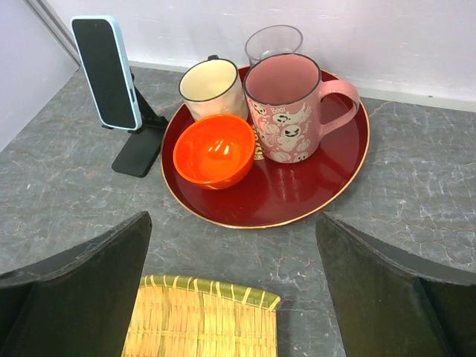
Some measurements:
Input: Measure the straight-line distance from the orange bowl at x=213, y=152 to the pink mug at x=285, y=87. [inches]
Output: 5.1
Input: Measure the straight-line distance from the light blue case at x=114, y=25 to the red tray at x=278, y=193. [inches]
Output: 11.4
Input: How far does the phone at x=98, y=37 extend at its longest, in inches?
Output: 5.9
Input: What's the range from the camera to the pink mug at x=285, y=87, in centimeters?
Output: 34.8
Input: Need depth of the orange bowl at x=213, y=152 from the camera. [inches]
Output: 16.1
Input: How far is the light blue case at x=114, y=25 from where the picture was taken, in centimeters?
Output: 34.8
